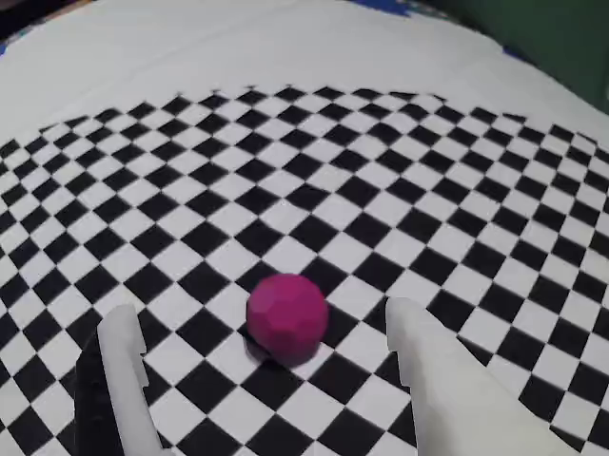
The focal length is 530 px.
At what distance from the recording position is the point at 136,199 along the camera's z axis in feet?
0.915

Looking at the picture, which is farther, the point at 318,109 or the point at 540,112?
the point at 540,112

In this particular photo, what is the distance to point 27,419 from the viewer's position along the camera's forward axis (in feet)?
0.564

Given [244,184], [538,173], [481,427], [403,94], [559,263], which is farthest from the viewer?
[403,94]

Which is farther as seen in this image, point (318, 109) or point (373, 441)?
point (318, 109)

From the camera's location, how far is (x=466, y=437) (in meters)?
0.070

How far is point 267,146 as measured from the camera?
0.323m

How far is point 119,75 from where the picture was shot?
0.392 metres

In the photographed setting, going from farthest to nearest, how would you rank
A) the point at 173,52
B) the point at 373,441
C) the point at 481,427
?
the point at 173,52 > the point at 373,441 > the point at 481,427

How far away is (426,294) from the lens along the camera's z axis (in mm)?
245

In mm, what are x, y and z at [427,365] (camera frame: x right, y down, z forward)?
(15, 25, 90)

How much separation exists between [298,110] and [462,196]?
131 mm

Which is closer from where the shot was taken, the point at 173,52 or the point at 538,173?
the point at 538,173

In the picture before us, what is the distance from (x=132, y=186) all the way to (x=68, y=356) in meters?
0.121

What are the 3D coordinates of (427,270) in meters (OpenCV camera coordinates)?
(0.042, 0.023, 0.256)

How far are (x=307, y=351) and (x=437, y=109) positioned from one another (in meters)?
0.227

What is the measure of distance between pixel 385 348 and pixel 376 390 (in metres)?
0.022

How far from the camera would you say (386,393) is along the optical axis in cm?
20.5

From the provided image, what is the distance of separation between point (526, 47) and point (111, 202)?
39.2 cm

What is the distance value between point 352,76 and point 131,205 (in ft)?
0.675

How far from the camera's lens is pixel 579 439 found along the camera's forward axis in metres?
0.187

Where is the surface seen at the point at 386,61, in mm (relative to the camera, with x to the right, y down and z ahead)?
(38, -139, 424)

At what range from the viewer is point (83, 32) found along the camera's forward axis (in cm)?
47.1
